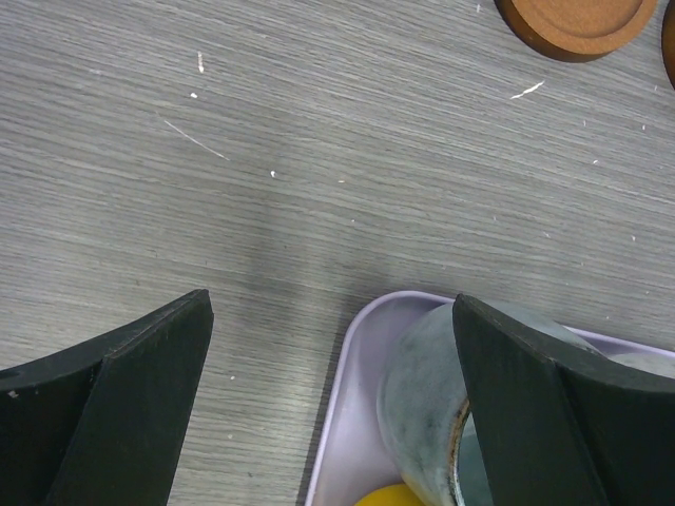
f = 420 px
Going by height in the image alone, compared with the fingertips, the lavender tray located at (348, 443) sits lower.
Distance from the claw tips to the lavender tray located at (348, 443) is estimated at 109 mm.
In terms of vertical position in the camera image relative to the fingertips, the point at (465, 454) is further down.
